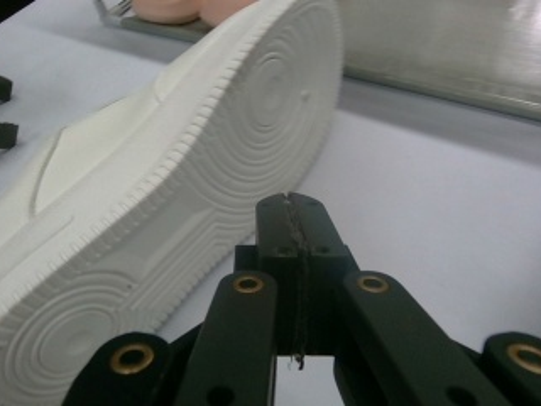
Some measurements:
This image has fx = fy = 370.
Q: Which object lies further away from the lens, the spot at column 109, row 186 or the spot at column 320, row 39? Tell me briefly.
A: That's the spot at column 320, row 39.
Q: Of the two, the spot at column 496, row 242 and the spot at column 174, row 148, which is closest to the camera? Tell me briefly.
A: The spot at column 174, row 148 sits closer.
Q: Could you check if the spot at column 404, row 203 is closer to the camera than 170 mm? Yes or no?
A: no
Q: Give the depth of the spot at column 523, row 303 relative to the camera. I need it in millimeters. Roughly is fine. Tell me briefly.
A: 194 mm.
Q: Depth to the spot at column 207, row 276, please. I need it in millimeters. Roughly is fine. Tell me briefly.
A: It's roughly 226 mm from the lens.
